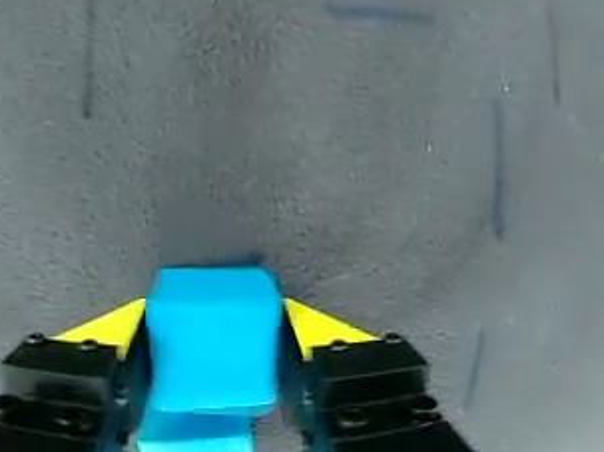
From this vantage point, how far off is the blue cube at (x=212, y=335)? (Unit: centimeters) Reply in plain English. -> The estimated depth of the blue cube at (x=212, y=335) from the camera is 9.1 cm.
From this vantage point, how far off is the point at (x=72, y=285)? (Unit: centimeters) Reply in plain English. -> The estimated depth of the point at (x=72, y=285) from the camera is 11.0 cm.
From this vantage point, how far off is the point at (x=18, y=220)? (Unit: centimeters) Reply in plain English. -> The estimated depth of the point at (x=18, y=220) from the camera is 10.4 cm.
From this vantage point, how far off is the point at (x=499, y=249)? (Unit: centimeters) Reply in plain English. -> The estimated depth of the point at (x=499, y=249) from the camera is 13.5 cm.
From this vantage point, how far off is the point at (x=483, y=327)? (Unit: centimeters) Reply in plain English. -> The estimated depth of the point at (x=483, y=327) from the camera is 14.0 cm.
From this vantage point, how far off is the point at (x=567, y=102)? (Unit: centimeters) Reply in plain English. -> The estimated depth of the point at (x=567, y=102) from the camera is 13.2 cm.
